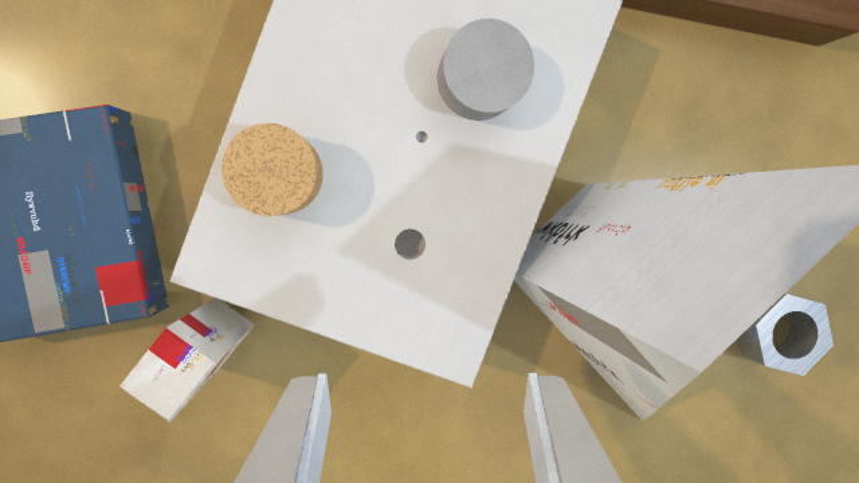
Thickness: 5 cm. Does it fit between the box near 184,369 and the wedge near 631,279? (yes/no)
yes

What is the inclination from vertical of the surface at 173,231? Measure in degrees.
approx. 90 deg

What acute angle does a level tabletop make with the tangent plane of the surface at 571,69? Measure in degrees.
approx. 0 deg

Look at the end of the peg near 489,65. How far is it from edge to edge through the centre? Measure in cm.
approx. 3 cm

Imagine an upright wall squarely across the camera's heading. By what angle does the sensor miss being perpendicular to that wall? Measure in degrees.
approx. 7 deg

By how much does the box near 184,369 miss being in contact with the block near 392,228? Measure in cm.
approx. 1 cm

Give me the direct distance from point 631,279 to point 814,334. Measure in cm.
approx. 16 cm

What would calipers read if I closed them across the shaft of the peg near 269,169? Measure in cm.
approx. 3 cm

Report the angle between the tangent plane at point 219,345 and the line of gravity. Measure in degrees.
approx. 0 deg

